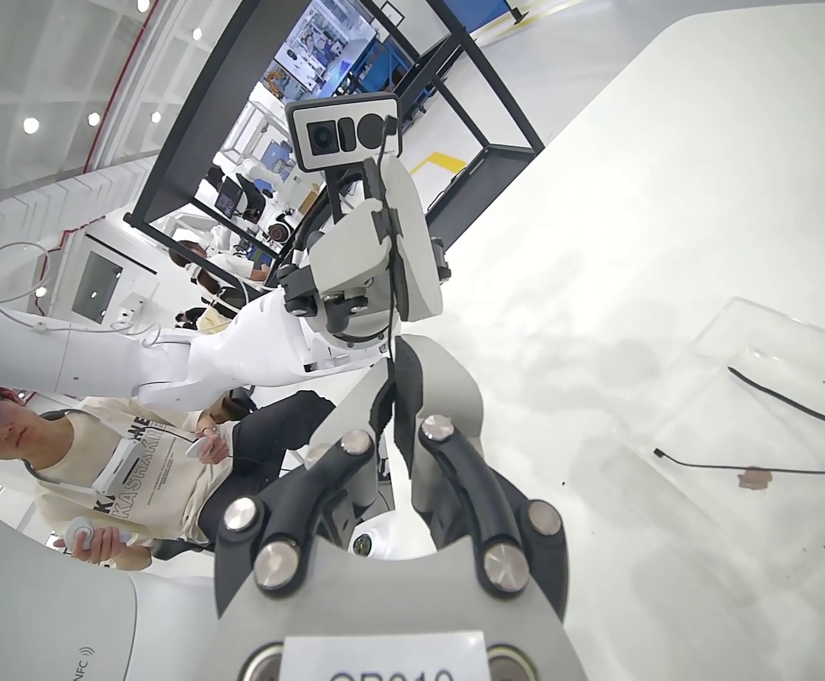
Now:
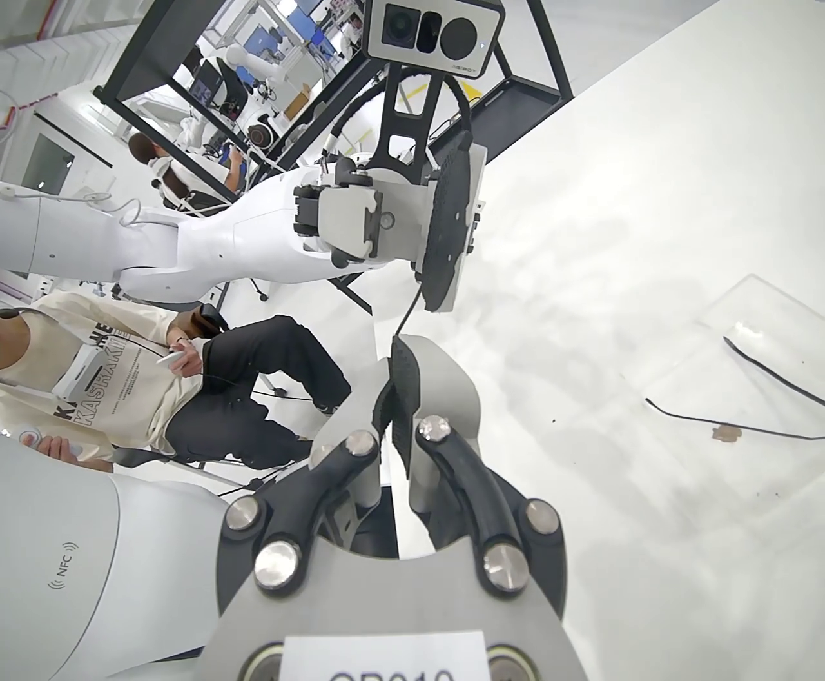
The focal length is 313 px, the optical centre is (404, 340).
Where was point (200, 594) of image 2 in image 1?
out of view
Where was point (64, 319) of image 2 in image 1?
[106, 416]
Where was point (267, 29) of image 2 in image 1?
[279, 143]
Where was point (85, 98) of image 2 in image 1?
hidden
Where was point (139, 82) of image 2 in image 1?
[164, 205]
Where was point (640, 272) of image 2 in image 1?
[628, 308]
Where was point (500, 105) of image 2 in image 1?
[482, 172]
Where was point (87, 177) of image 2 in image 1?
[134, 285]
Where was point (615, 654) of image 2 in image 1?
out of view
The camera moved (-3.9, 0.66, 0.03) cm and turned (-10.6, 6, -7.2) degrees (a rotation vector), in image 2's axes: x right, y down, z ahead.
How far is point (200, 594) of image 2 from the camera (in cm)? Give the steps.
In image 1: out of view, so can't triangulate
Depth by eye ≈ 29.8 cm
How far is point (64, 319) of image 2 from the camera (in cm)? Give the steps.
In image 1: (106, 416)
Lens distortion: too large to triangulate
Depth by eye ≈ 62.3 cm
